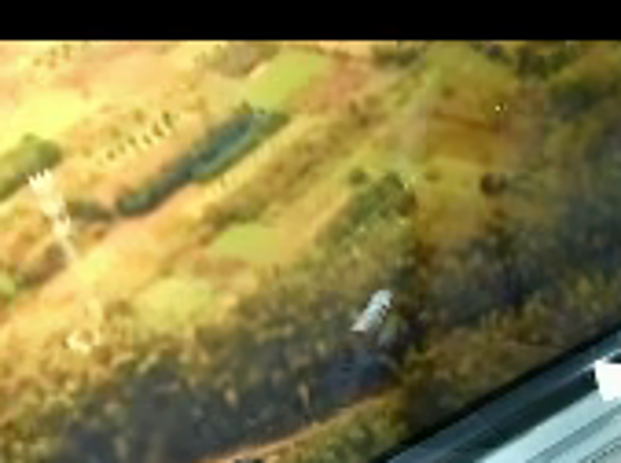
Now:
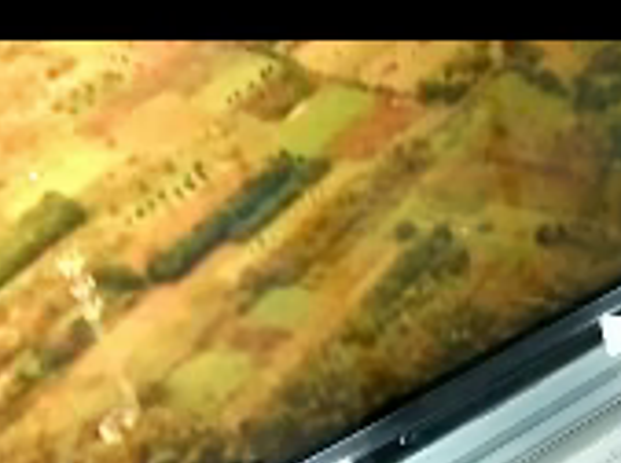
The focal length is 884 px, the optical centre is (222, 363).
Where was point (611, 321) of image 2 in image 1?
[607, 368]
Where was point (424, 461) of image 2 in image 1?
out of view
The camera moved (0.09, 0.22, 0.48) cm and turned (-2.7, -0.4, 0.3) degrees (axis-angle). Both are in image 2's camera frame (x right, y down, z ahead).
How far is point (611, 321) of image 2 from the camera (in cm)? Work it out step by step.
Match in image 1: (607, 368)
Lens distortion: small
Without the rotation = (607, 368) rotated by (2.7, 0.4, -0.3) degrees = (615, 324)
Parallax in x = 615 - 611 = 4 px, too small to triangulate
Depth by eye ≈ 46.0 cm
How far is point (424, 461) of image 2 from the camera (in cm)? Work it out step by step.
Match in image 1: out of view, so can't triangulate
Depth by eye ≈ 42.9 cm
